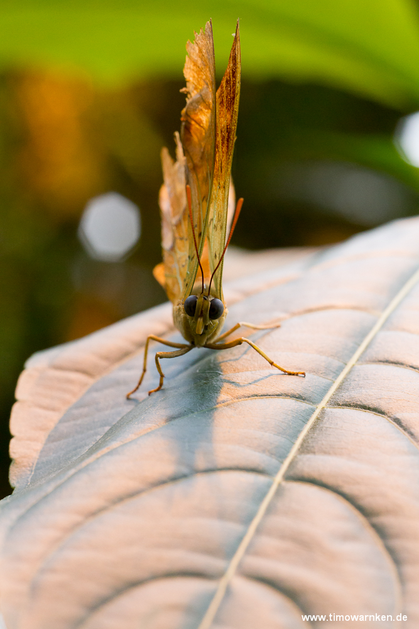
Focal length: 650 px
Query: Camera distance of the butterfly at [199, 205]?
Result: 7.1 centimeters.
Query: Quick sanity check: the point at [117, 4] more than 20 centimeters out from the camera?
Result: Nope.
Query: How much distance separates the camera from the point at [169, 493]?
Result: 5.2 centimeters.
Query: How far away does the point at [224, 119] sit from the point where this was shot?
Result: 6.4 centimeters.
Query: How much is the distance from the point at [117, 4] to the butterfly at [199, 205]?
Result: 4.9 centimeters.
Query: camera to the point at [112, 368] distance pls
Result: 8.1 centimeters.
